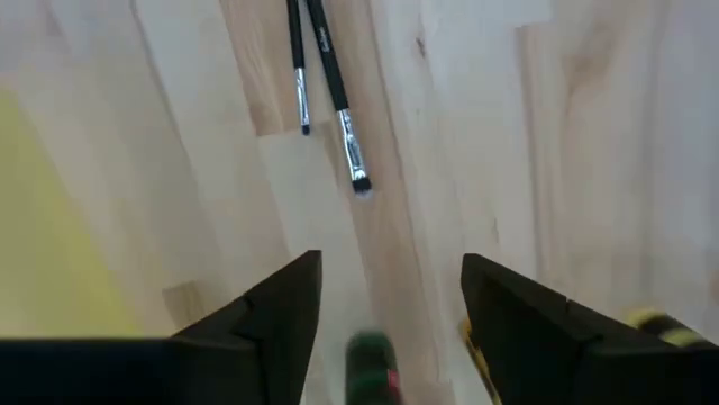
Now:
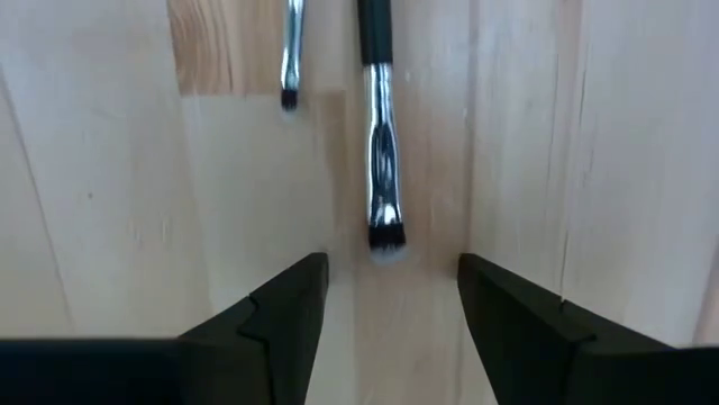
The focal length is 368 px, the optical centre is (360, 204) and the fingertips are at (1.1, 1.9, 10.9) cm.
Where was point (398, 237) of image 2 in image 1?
[367, 185]
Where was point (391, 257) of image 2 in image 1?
[366, 195]
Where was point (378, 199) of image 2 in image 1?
[354, 168]
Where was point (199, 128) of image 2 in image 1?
[267, 151]
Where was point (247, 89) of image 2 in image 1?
[286, 129]
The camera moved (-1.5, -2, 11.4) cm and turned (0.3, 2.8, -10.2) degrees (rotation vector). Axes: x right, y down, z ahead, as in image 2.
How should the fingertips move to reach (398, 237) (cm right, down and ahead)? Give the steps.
Same point in image 1: (367, 185)
Lens distortion: small
Without the rotation = (367, 185) rotated by (-0.3, -2.8, 10.2) degrees = (352, 187)
Shift in y = 187 - 237 = -50 px
Pixels from centre = 187 - 204 = -17 px
Depth = (focal length * move down - pixels from centre * move ahead) / shift = (368 * (-2) - (-17) * 11.4) / (-50) = (-736 - (-193.8)) / (-50) = -542.2 / (-50) = 10.8 cm
Right of the camera = (x - centre x) * depth / focal length = (398 - 360) * 10.8 / 368 = 1.1 cm
Down from the camera = (y - centre y) * depth / focal length = (237 - 204) * 10.8 / 368 = 1.0 cm
Offset = (right, down, depth) - fingertips = (1.1, 1.0, 10.8) - (1.1, 1.9, 10.9) = (0.0, -0.9, -0.1) cm
Between the fingers? yes
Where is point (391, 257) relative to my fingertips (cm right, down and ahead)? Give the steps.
Same point in image 1: (366, 195)
Lens distortion: small
Without the rotation = (366, 195) rotated by (-0.3, -2.8, 10.2) degrees = (349, 197)
Shift in y = 197 - 257 = -60 px
Pixels from centre = 197 - 204 = -7 px
Depth = (focal length * move down - pixels from centre * move ahead) / shift = (368 * (-2) - (-7) * 11.4) / (-60) = (-736 - (-79.8)) / (-60) = -656.2 / (-60) = 10.9 cm
Right of the camera = (x - centre x) * depth / focal length = (391 - 360) * 10.9 / 368 = 0.9 cm
Down from the camera = (y - centre y) * depth / focal length = (257 - 204) * 10.9 / 368 = 1.6 cm
Offset = (right, down, depth) - fingertips = (0.9, 1.6, 10.9) - (1.1, 1.9, 10.9) = (-0.2, -0.3, 0.0) cm
Between the fingers? yes
